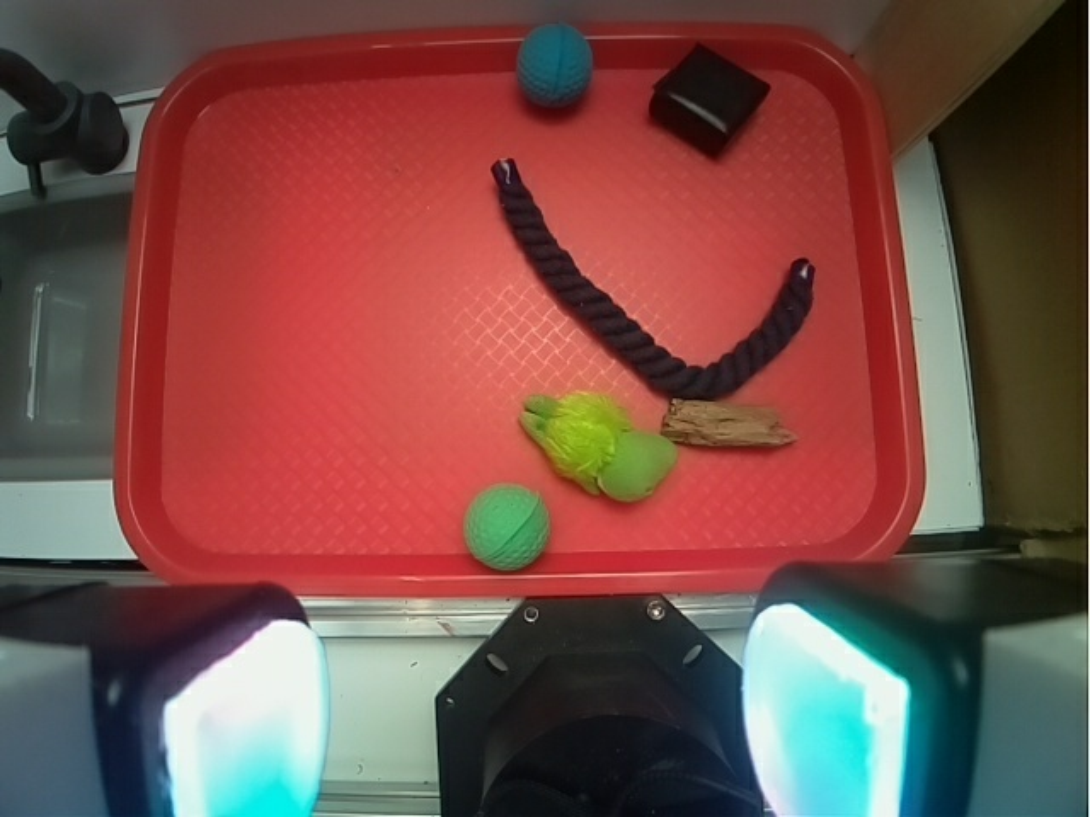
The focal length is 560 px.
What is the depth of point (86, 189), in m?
0.33
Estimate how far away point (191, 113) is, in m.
0.32
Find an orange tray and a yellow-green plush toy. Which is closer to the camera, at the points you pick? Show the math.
Orange tray: pixel (305, 341), depth ≈ 30.8 cm
Yellow-green plush toy: pixel (596, 443), depth ≈ 26.8 cm
Depths: 26.8 < 30.8
Answer: yellow-green plush toy
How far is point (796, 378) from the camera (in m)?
0.30
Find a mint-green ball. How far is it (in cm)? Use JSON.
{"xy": [508, 525], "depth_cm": 26.4}
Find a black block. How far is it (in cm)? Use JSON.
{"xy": [705, 97], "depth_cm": 29.7}
